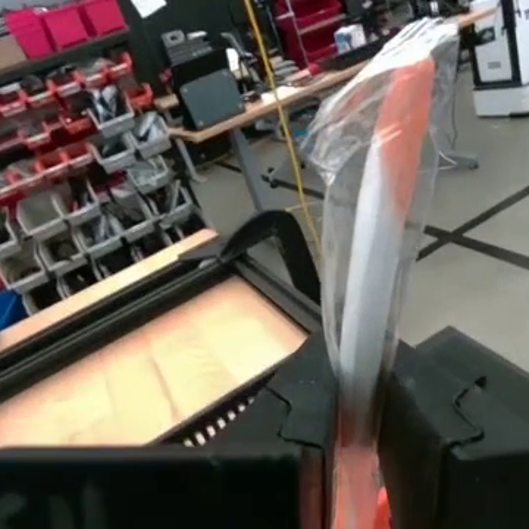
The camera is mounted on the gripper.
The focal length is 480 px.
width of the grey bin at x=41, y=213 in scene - 0.2 m
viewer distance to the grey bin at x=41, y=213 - 1.9 m
